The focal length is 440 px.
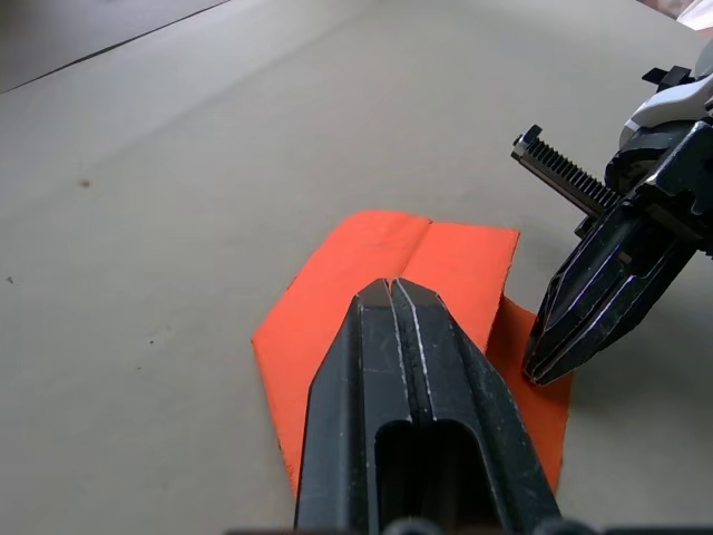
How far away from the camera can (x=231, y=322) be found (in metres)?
0.148

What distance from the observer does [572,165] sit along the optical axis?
17.7 cm

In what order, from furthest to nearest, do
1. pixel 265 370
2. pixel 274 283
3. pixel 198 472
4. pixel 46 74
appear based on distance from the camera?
1. pixel 46 74
2. pixel 274 283
3. pixel 265 370
4. pixel 198 472

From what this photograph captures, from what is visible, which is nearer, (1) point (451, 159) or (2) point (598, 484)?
(2) point (598, 484)

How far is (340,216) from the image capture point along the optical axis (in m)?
0.187

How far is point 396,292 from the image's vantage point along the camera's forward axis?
3.29 inches

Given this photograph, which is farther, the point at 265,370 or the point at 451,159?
the point at 451,159

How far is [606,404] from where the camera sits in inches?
6.43

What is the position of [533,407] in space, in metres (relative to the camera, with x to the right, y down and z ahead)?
(0.063, 0.050, 0.157)

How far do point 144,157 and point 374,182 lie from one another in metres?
0.100

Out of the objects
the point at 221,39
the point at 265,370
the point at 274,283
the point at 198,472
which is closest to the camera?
the point at 198,472

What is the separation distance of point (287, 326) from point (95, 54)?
0.177 metres

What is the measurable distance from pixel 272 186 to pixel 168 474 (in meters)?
0.116

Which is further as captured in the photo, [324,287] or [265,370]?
[324,287]

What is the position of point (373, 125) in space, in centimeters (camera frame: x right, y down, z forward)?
(0.9, -7.4, 23.2)

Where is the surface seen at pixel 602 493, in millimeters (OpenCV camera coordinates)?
(82, 75, 144)

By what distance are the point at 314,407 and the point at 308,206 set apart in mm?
131

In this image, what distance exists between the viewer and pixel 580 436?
15.4 centimetres

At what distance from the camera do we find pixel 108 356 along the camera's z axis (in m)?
0.131

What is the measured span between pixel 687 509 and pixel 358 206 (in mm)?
162

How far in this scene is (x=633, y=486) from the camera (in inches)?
5.80

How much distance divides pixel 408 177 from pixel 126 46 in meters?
0.160

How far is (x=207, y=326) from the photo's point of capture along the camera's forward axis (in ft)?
0.476
